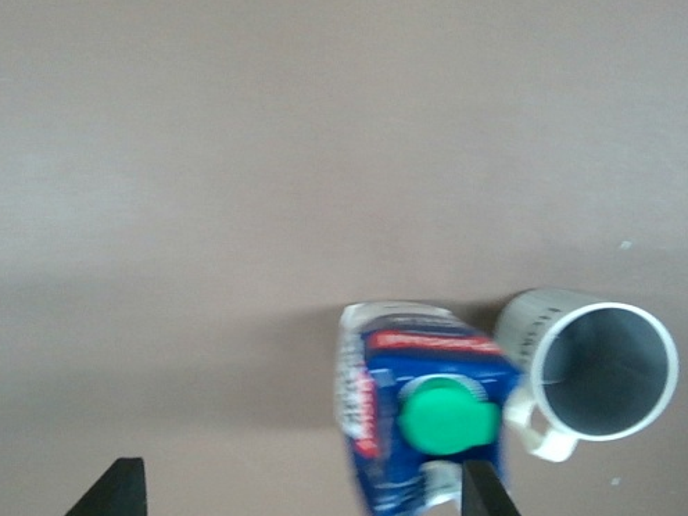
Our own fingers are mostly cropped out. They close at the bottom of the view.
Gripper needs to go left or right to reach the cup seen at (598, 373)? Right
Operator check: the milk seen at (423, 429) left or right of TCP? Right
